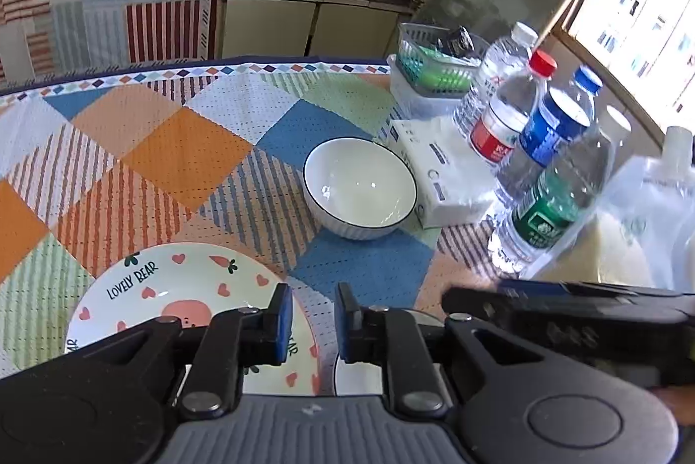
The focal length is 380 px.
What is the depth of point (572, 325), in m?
0.128
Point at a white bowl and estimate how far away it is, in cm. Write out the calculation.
Location: (359, 187)
Opposite edges: (304, 188), (416, 188)
Apparent size = 416 - 304 = 112 px
Actual size ~ 11.6 cm
Depth = focal length * actual size / apparent size = 380 * 11.6 / 112 = 39.4 cm
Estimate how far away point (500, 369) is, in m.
0.064
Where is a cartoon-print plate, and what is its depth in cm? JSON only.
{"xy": [191, 283], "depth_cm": 30.6}
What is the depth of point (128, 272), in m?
0.284
